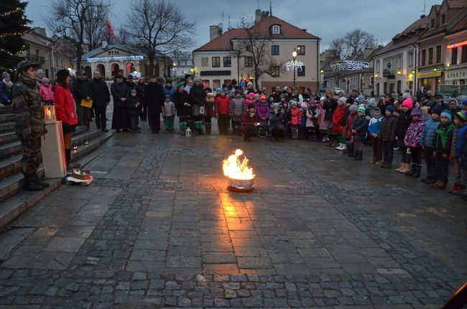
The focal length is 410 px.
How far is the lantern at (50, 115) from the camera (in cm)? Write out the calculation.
Edges: (50, 105), (50, 122)
Real span: about 30.9 cm
Span in pixels = 122 - 105 = 17 px
Distance from the camera = focal length * real span / span in pixels = 410 * 30.9 / 17 = 745.2 cm
